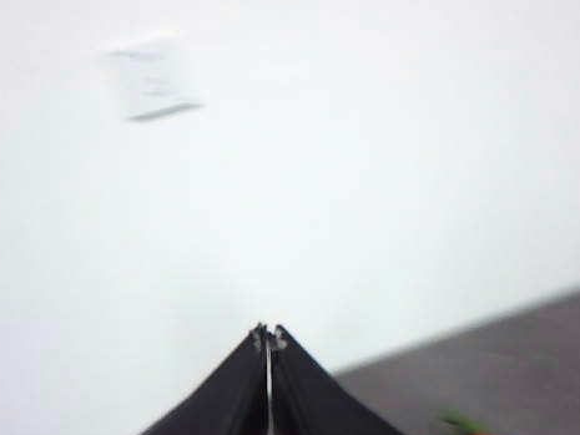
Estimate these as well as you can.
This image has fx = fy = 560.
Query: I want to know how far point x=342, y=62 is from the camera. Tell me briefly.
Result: In this image, the depth of point x=342, y=62 is roughly 31.8 in.
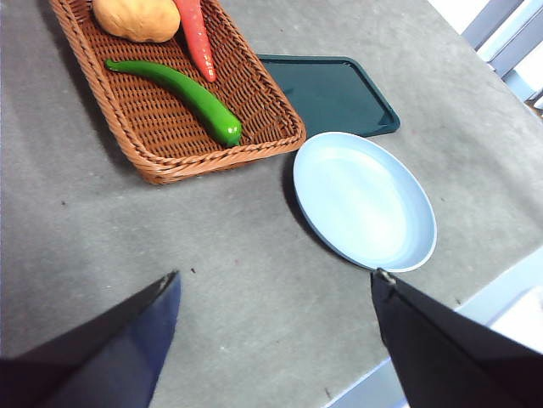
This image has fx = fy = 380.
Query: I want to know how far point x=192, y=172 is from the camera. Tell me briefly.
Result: In this image, the depth of point x=192, y=172 is roughly 12.8 in.
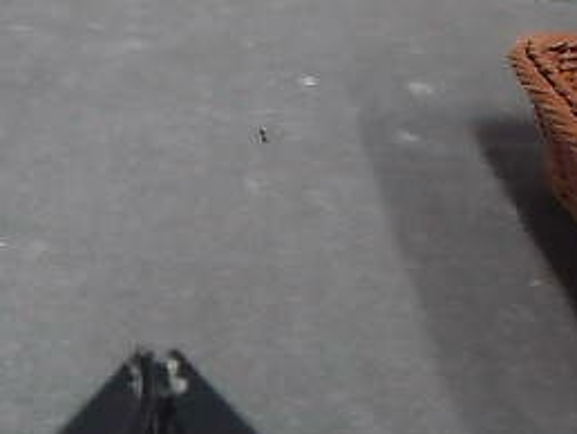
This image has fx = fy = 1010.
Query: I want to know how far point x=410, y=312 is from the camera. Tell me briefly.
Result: In this image, the depth of point x=410, y=312 is roughly 15.6 in.
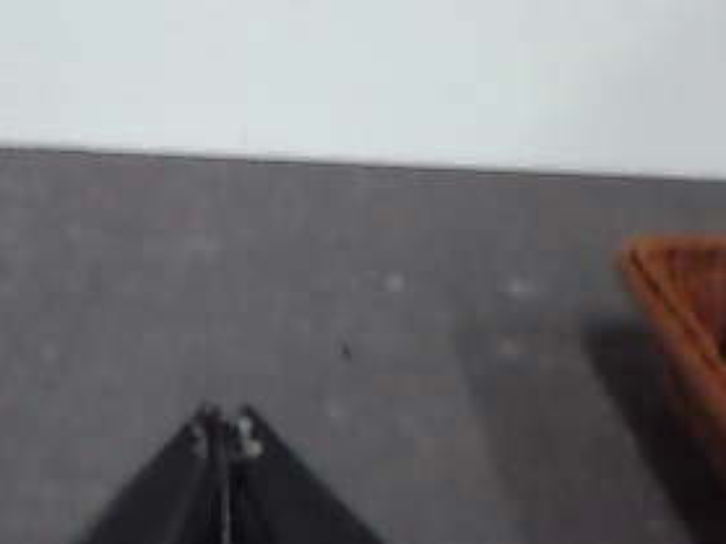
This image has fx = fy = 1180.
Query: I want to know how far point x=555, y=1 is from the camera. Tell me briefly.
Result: In this image, the depth of point x=555, y=1 is roughly 29.6 in.
